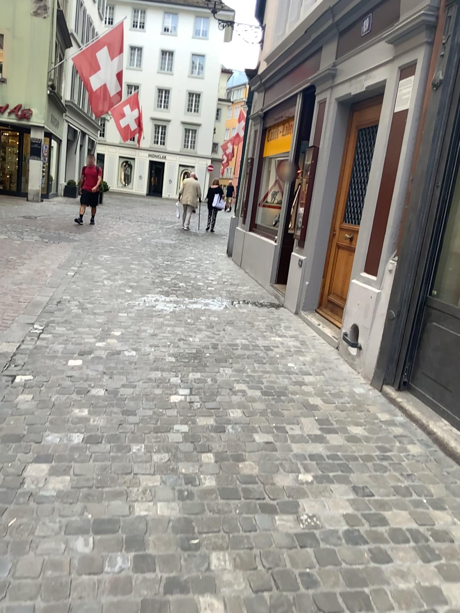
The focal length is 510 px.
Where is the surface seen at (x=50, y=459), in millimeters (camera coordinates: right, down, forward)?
(-865, 774, 2463)

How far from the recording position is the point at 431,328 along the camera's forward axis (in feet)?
11.1

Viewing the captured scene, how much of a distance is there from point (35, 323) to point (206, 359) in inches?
62.9

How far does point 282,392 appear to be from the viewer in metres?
3.57

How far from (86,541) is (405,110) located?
3.52 metres

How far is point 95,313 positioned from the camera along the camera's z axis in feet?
16.2

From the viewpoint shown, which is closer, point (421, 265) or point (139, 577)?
point (139, 577)

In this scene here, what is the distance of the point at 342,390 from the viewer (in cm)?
374

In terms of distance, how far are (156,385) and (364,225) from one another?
6.89 ft

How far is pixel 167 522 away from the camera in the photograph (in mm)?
2102

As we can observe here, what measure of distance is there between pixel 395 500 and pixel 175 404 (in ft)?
4.64

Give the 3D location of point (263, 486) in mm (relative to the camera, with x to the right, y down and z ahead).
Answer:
(164, 887, 2424)

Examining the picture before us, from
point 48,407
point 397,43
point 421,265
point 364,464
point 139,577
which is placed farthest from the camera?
point 397,43

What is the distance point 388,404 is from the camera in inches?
139

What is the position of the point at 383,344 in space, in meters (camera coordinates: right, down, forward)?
(1.13, 0.33, 3.72)

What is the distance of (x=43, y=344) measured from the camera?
402 centimetres

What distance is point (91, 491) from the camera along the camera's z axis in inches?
88.9

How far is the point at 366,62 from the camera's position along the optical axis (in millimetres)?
4547

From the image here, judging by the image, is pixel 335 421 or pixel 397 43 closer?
pixel 335 421

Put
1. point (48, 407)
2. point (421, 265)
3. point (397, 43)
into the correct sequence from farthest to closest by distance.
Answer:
1. point (397, 43)
2. point (421, 265)
3. point (48, 407)

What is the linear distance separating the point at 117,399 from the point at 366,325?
6.52 ft

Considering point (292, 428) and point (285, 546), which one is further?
point (292, 428)

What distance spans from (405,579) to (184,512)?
2.95 feet
